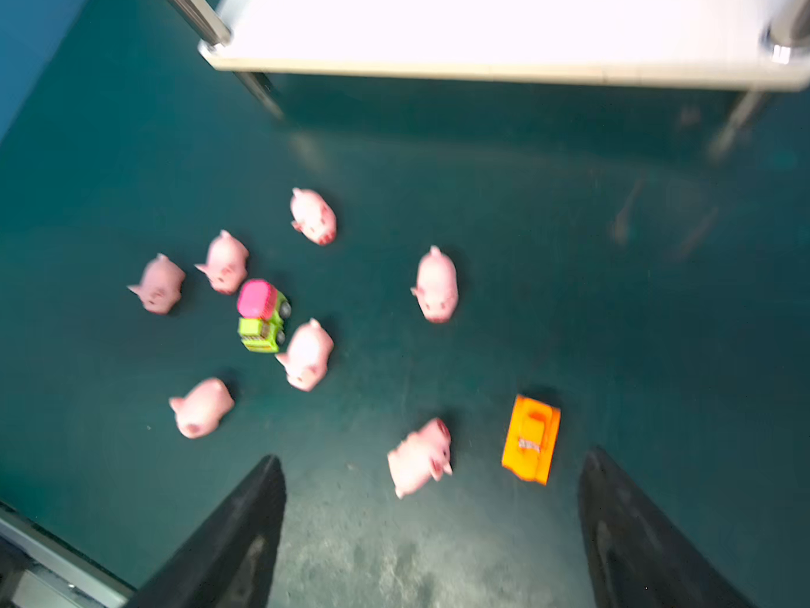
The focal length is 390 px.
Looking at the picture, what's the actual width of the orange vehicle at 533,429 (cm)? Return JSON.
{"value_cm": 2.9}
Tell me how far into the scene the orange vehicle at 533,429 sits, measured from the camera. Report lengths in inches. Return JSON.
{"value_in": 9.7}
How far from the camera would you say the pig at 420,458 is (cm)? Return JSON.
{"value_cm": 25.5}
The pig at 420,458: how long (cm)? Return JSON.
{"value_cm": 4.2}
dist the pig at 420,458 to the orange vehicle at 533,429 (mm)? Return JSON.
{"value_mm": 74}
